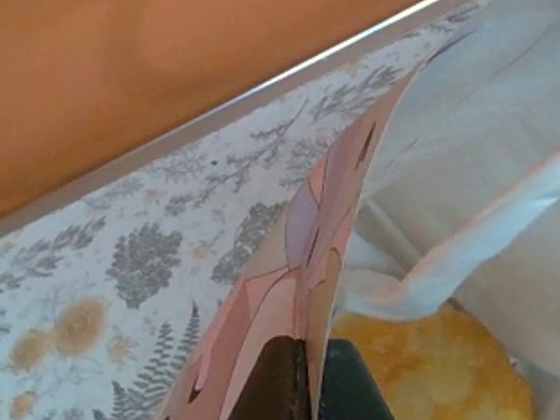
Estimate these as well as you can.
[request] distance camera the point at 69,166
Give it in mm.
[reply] Roughly 581mm from the viewpoint.
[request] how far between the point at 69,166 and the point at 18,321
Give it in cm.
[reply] I get 14cm.
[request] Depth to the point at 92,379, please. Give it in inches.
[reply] Roughly 18in.
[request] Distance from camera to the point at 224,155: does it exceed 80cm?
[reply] nope
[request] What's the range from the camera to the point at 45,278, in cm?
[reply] Roughly 52cm.
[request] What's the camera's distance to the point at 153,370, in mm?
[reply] Estimated at 433mm.
